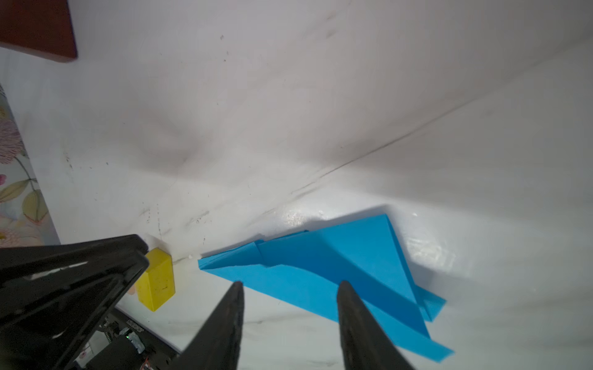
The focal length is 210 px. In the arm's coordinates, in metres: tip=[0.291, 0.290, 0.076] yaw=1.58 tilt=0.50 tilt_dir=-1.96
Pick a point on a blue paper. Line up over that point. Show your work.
Blue paper: at (295, 267)
Spot straight below the gripper: (324, 230)
Gap right in the picture ≈ -0.017 m
Gap up in the picture ≈ -0.028 m
Picture right, in the arm's axes = (cos(yaw), sin(yaw)) = (cos(1.58), sin(1.58)) = (-0.009, 1.000)
Picture up, in the arm's axes = (-sin(yaw), cos(yaw)) = (-1.000, -0.009)
Move = gap right × picture right + gap up × picture up = -0.017 × (-0.009, 1.000) + (-0.028) × (-1.000, -0.009) = (0.028, -0.017) m
Goal = tip + move = (0.291, 0.290) + (0.028, -0.017) = (0.319, 0.273) m
Length of the move = √(0.028² + (-0.017)²) = 0.033 m
Lined up to begin with (within 0.02 m)? 0.033 ≥ 0.02, so no
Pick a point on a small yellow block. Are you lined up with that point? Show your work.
Small yellow block: at (155, 284)
Spot straight below the gripper: (324, 230)
Gap right in the picture ≈ -0.195 m
Gap up in the picture ≈ -0.109 m
Picture right, in the arm's axes = (cos(yaw), sin(yaw)) = (cos(1.58), sin(1.58)) = (-0.009, 1.000)
Picture up, in the arm's axes = (-sin(yaw), cos(yaw)) = (-1.000, -0.009)
Move = gap right × picture right + gap up × picture up = -0.195 × (-0.009, 1.000) + (-0.109) × (-1.000, -0.009) = (0.111, -0.194) m
Goal = tip + move = (0.291, 0.290) + (0.111, -0.194) = (0.402, 0.096) m
Length of the move = √(0.111² + (-0.194)²) = 0.224 m
Lined up (within 0.02 m)? 0.224 ≥ 0.02, so no
